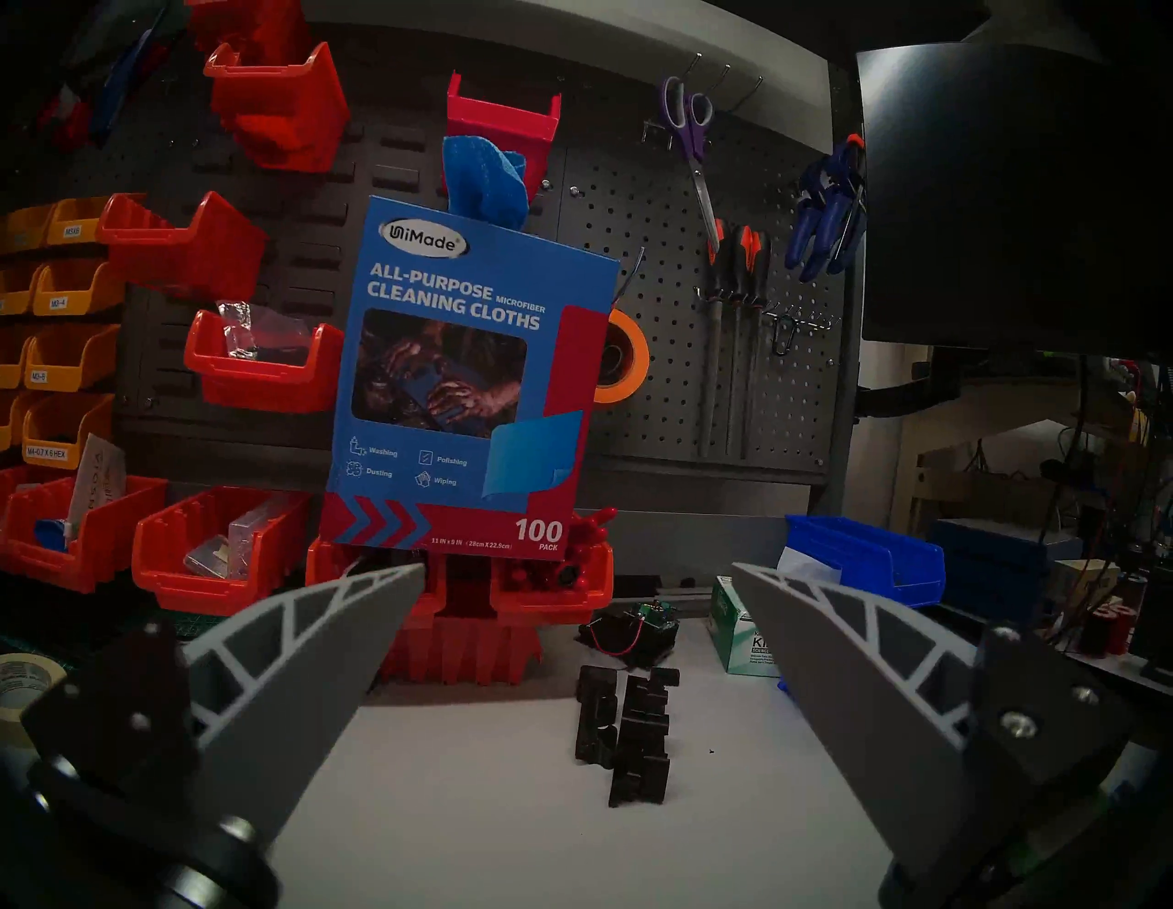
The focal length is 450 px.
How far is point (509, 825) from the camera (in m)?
0.254
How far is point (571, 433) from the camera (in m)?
0.337
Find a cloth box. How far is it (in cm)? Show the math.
Pixel: (463, 380)
Edge pixels: (433, 551), (495, 226)
Span in pixels = sqrt((495 - 433)^2 + (551 - 226)^2) = 331 px
Real span: about 23.4 cm
Depth = focal length * real span / span in pixels = 450 * 23.4 / 331 = 31.8 cm
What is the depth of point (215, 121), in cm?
40.1
